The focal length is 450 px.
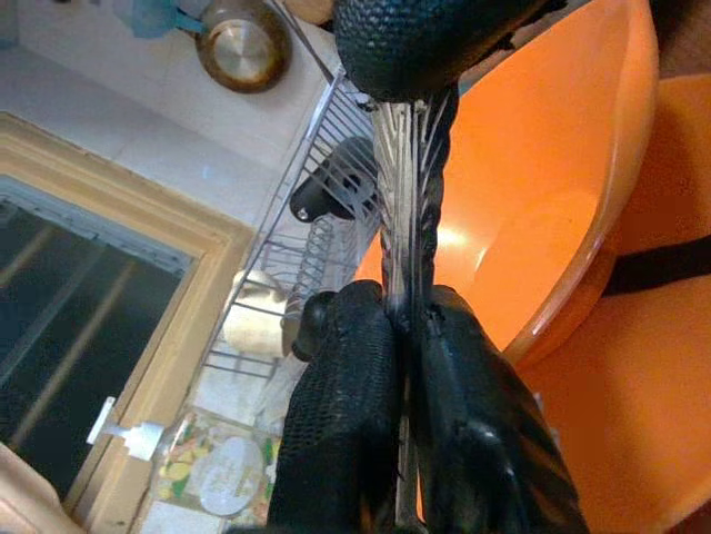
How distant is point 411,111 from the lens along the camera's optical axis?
0.080 metres

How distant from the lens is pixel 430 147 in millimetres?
83

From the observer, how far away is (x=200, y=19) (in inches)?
25.64

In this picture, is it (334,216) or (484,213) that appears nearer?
(484,213)

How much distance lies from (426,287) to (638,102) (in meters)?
0.071

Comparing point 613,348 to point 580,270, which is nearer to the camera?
point 580,270

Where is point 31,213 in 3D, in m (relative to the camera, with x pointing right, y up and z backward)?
(-0.471, 0.080, -0.644)

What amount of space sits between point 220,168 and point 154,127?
130 millimetres

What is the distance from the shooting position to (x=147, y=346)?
0.603m

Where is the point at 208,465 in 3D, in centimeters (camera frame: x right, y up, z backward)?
(-12.5, -16.3, -37.3)

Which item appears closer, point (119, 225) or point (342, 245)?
point (342, 245)

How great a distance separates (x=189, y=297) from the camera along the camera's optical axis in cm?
64.1

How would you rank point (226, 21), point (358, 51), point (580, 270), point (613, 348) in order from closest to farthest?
point (358, 51) → point (580, 270) → point (613, 348) → point (226, 21)

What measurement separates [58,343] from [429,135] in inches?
24.97

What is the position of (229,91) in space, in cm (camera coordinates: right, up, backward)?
(-21.7, 29.6, -75.2)

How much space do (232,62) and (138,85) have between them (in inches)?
7.80

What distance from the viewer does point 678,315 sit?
0.138 meters

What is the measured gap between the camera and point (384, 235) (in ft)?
0.291

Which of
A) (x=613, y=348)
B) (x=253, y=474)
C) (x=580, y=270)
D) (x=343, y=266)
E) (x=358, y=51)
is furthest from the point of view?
(x=343, y=266)

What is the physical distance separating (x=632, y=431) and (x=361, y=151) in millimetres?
439

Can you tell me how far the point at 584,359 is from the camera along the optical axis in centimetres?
16.1

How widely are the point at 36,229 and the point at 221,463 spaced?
19.12 inches

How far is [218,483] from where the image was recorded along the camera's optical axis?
372 millimetres
